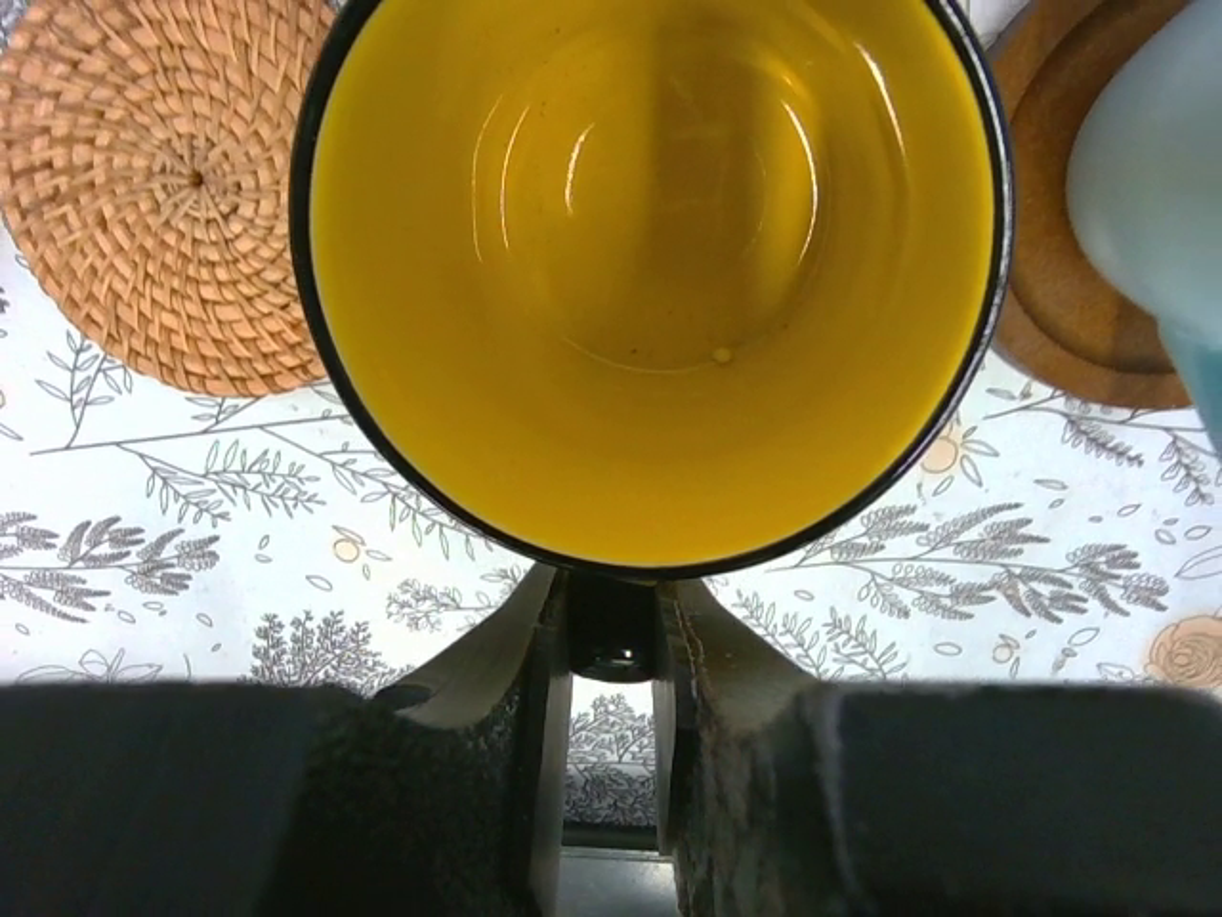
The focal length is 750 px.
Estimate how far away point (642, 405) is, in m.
0.150
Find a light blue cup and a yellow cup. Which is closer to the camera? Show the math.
Light blue cup: pixel (1156, 172), depth ≈ 13.0 cm
Yellow cup: pixel (650, 268), depth ≈ 16.7 cm
Compare the depths: 13.0 < 16.7
Closer: light blue cup
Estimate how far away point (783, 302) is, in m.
0.159
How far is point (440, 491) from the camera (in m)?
0.105
